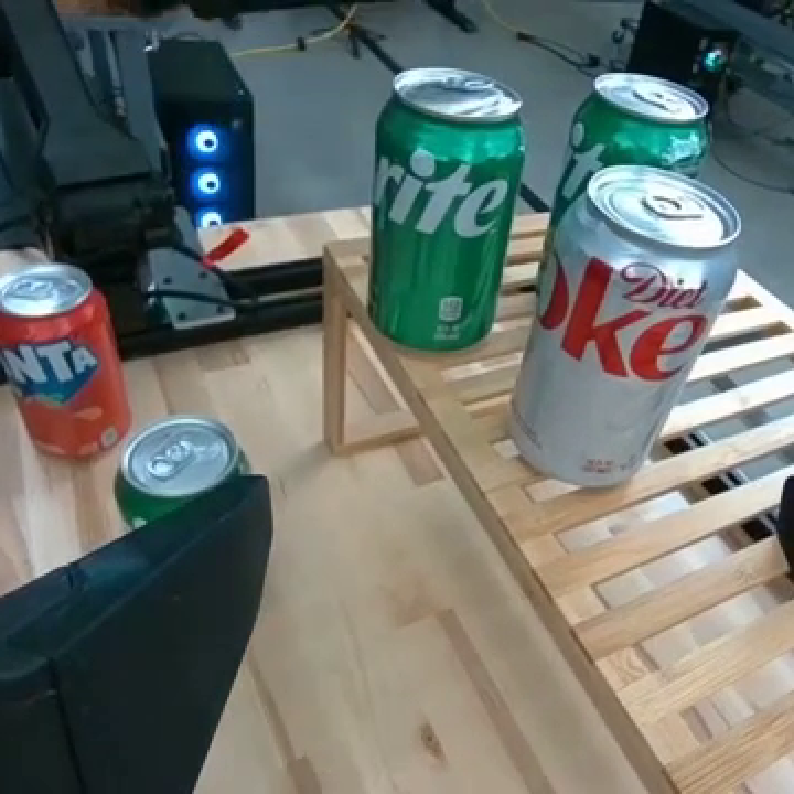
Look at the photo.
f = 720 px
A lid slides in horizontally and hides the Diet Coke can seen at (640, 267) only after hiding the red can seen at (51, 327). From which side of the image does it enter: left or right?
Answer:
left
With a depth crop keeping only points farther than some threshold, which of the red can seen at (51, 327) or the Diet Coke can seen at (640, 267) could be kept while the other is removed?
Answer:
the red can
To push the red can seen at (51, 327) closer to the green can seen at (448, 168), which way in the camera image should the gripper shove it, left or right?
Answer:
right
Cutting a taut straight cable from the camera to each object, which object, the red can seen at (51, 327) or the Diet Coke can seen at (640, 267), gets the shorter cable?
Answer:
the Diet Coke can
A robot computes the horizontal offset from the Diet Coke can seen at (640, 267) to the green can seen at (448, 168) in image pixels, with x increasing rightward. Is that offset negative or positive?
Answer:
negative
Working up from the photo's lower edge, would the red can seen at (51, 327) be met later than the green can seen at (448, 168)?
Answer:
no
